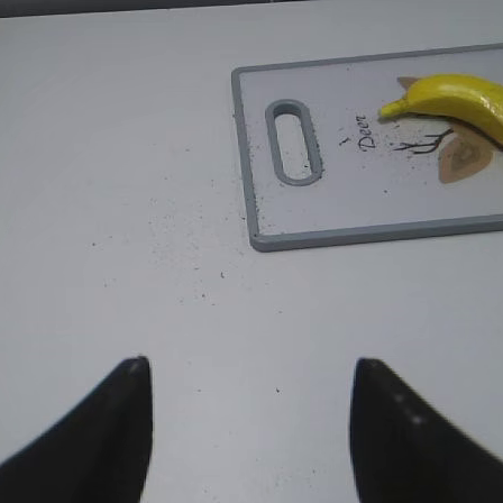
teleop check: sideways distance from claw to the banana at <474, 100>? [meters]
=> Right 0.188 m.
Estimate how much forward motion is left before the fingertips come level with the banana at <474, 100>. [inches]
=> ~14.7 in.
